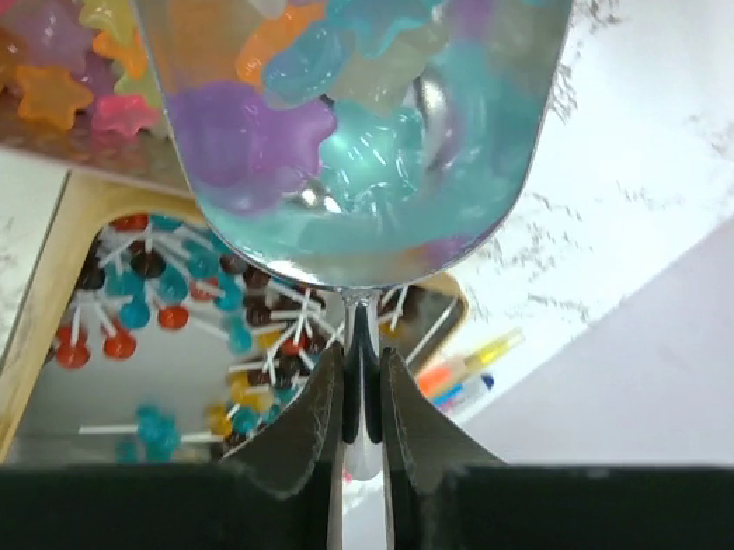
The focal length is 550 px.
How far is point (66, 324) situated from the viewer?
0.805 ft

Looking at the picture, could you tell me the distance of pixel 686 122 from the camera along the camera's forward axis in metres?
0.34

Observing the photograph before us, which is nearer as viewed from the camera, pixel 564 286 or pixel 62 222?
pixel 62 222

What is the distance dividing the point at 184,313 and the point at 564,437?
321mm

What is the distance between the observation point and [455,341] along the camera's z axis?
39.6 cm

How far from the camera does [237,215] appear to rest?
11.9 centimetres

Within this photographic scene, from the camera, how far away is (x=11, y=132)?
0.16 metres

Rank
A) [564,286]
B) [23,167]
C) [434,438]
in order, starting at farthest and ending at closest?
[564,286] → [23,167] → [434,438]

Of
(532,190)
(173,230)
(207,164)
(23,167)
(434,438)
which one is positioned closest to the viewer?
(434,438)

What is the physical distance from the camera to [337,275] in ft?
0.41

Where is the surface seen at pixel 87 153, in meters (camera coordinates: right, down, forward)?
(-0.089, -0.039, 0.175)

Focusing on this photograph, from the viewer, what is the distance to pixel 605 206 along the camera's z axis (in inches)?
14.39

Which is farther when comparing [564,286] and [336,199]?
[564,286]

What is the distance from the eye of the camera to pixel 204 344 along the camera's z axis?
29.7 cm

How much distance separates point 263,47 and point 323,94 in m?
0.01

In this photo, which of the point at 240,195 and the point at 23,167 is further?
the point at 23,167

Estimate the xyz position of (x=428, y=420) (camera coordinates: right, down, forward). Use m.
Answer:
(0.011, 0.026, 0.097)

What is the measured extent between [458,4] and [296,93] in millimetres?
34

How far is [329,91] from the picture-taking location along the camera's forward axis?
0.11 m

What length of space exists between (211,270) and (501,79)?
0.18 m

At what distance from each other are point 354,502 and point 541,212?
0.32 meters

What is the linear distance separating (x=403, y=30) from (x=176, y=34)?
0.134ft

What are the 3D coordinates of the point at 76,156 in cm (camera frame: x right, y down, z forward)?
(-9.0, -3.7, 17.0)
